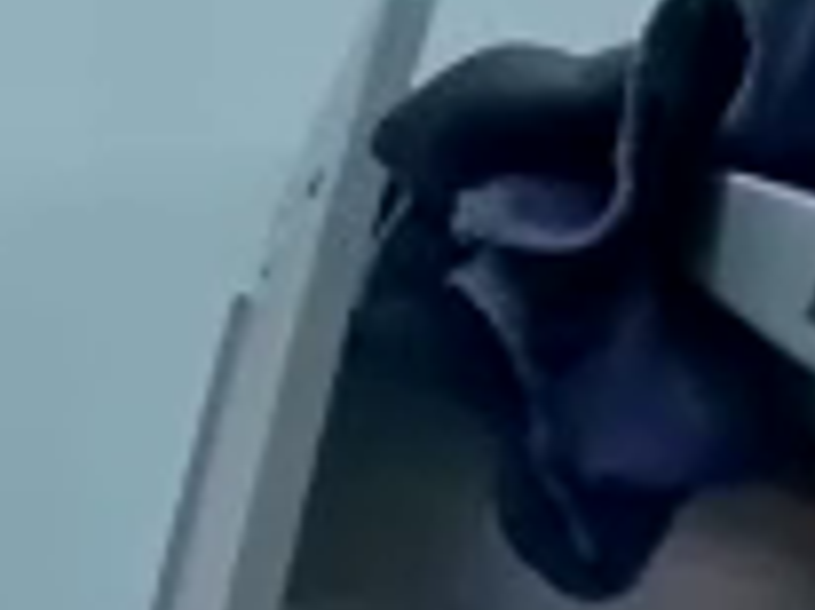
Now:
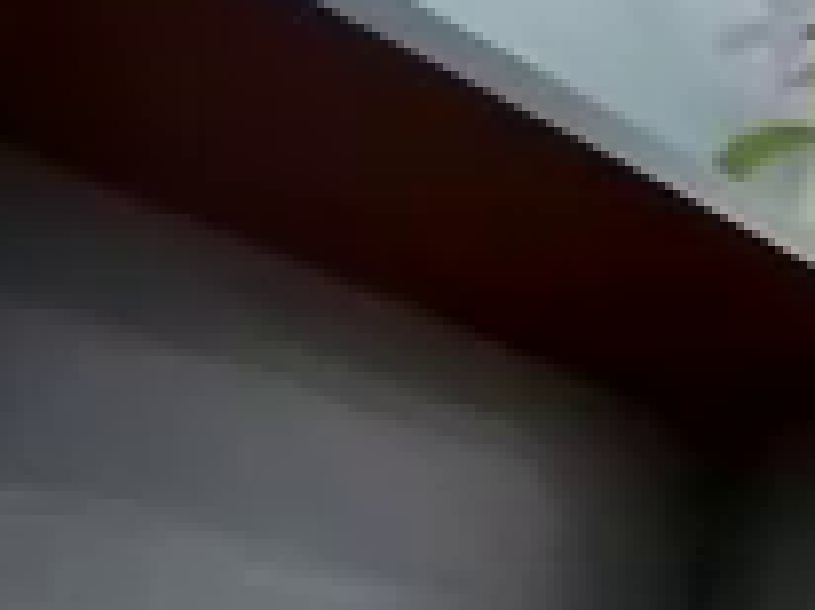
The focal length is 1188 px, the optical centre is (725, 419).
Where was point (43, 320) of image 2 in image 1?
[400, 485]
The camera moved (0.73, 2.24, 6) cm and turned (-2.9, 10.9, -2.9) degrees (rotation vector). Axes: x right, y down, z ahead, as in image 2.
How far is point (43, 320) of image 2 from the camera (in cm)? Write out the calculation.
Same point in image 1: (400, 485)
Lens distortion: too large to triangulate
Depth by eye ~ 30.2 cm
